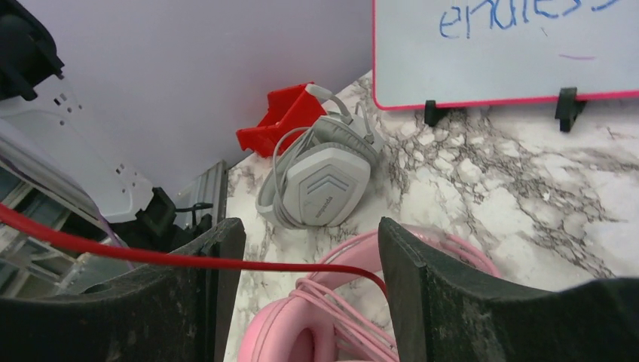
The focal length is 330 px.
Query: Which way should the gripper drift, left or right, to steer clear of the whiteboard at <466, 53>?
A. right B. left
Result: B
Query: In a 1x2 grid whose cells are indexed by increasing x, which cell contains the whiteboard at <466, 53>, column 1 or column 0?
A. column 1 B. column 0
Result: A
